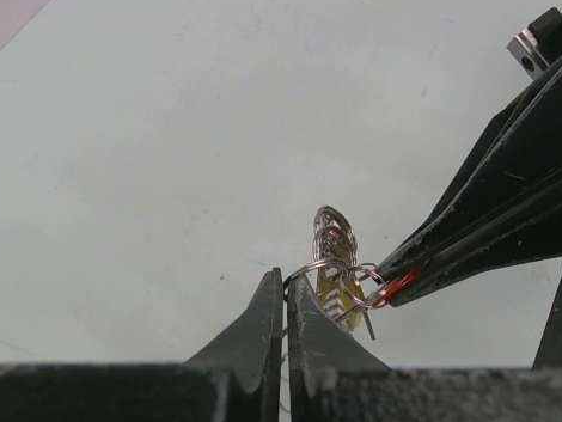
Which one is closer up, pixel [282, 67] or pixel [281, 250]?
pixel [281, 250]
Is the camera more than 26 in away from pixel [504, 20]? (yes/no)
no
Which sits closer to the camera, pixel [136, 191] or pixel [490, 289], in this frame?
pixel [490, 289]
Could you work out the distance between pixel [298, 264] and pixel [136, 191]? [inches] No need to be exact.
7
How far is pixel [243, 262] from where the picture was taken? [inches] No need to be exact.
16
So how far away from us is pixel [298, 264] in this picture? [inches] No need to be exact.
16
